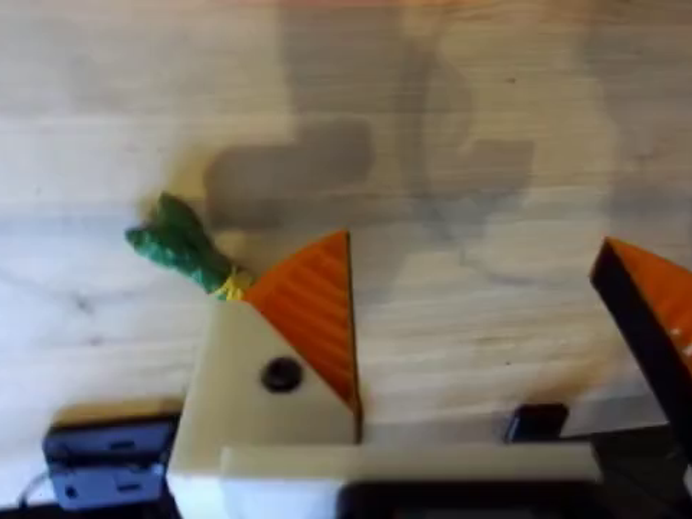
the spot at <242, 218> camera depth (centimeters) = 27.2
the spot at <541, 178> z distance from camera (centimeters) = 30.0
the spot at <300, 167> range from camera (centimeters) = 26.9
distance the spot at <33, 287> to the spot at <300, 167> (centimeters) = 14.7
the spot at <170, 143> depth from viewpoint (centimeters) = 25.1
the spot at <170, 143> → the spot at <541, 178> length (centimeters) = 20.1
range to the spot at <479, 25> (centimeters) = 26.1
